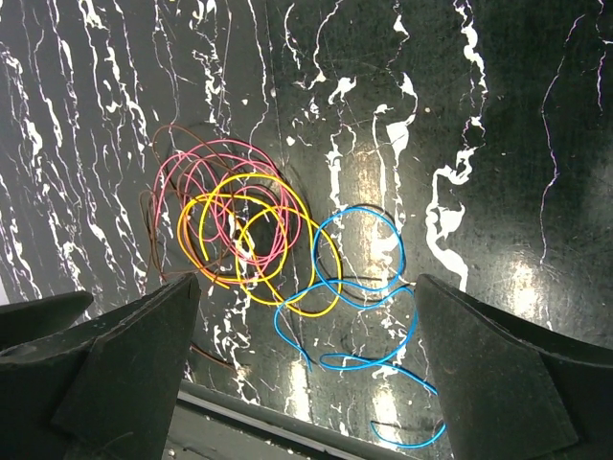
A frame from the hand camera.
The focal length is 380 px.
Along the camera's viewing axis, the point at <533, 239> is 21.4 centimeters out.
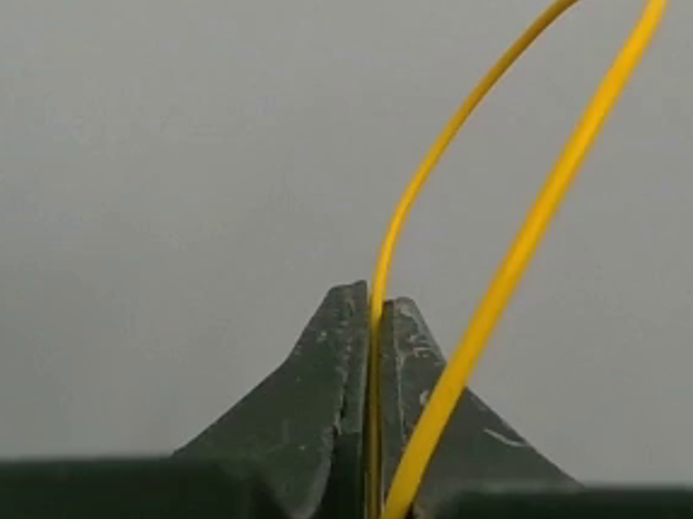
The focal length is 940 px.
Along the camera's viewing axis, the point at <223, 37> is 22.8 centimeters out.
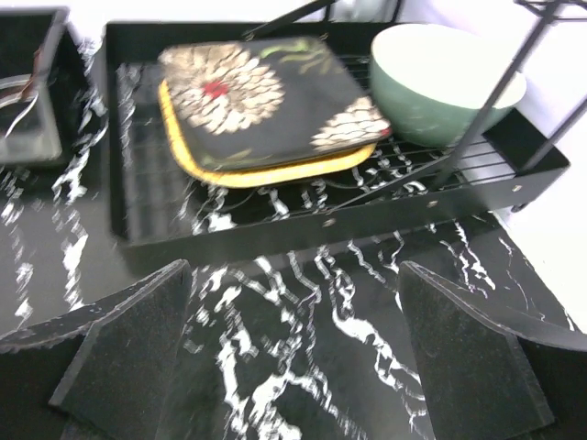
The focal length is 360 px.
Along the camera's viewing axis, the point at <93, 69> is 44.4 centimeters out.
